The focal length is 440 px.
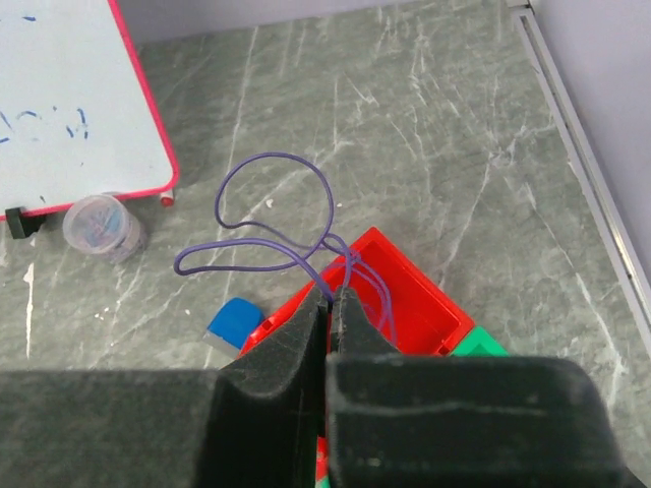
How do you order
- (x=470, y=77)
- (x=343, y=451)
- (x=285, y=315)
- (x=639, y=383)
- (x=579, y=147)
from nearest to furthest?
(x=343, y=451)
(x=285, y=315)
(x=639, y=383)
(x=579, y=147)
(x=470, y=77)

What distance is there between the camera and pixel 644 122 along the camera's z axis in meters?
0.43

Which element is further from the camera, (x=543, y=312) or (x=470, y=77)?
(x=470, y=77)

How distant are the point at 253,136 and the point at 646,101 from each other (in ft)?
1.37

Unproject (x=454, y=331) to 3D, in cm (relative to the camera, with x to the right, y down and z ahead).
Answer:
(10.4, 7.1, 34.9)

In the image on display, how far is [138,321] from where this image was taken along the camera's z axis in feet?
1.49

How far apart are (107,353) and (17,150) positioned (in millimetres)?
211

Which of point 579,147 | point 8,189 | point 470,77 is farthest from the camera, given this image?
point 470,77

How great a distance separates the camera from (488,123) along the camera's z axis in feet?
1.64

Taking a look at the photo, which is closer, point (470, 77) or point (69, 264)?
point (69, 264)

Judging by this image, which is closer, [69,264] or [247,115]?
[69,264]

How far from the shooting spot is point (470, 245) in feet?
1.48

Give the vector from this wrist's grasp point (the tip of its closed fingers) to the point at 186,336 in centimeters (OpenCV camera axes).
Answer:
(-14.0, 7.3, 29.6)

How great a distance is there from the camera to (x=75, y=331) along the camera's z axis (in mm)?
456

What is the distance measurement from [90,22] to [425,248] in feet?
1.20

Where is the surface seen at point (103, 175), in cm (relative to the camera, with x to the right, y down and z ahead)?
(-21.9, -6.8, 44.9)

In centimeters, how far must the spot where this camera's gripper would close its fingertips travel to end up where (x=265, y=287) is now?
31.4

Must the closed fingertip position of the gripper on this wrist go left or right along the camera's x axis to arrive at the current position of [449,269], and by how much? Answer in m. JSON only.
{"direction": "right", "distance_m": 0.123}

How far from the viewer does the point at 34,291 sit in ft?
1.56

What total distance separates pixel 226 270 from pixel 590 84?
0.47 metres

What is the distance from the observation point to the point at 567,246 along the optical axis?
44.4cm

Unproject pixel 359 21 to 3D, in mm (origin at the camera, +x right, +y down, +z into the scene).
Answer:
(44, -285, 562)

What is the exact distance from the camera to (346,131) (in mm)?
509

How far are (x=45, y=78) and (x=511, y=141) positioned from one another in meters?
0.47

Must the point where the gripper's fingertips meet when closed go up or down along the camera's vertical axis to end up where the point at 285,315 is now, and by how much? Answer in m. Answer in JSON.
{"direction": "down", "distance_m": 0.041}

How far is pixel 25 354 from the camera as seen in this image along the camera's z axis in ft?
1.49

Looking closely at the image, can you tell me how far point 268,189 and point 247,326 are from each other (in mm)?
155
